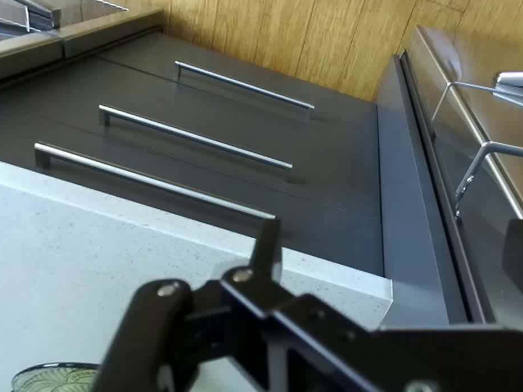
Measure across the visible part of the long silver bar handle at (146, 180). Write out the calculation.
True span: about 30.3 cm
Opposite edges: (35, 153), (254, 208)
Span in pixels = sqrt((254 - 35)^2 + (208 - 153)^2) = 226 px
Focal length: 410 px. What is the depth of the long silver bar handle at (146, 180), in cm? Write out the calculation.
Distance = focal length * true span / span in pixels = 410 * 30.3 / 226 = 55.0 cm
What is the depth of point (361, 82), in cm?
129.4
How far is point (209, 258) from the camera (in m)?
0.515
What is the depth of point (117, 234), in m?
0.512
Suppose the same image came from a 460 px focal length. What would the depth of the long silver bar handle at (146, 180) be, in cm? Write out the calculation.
Distance = focal length * true span / span in pixels = 460 * 30.3 / 226 = 61.7 cm
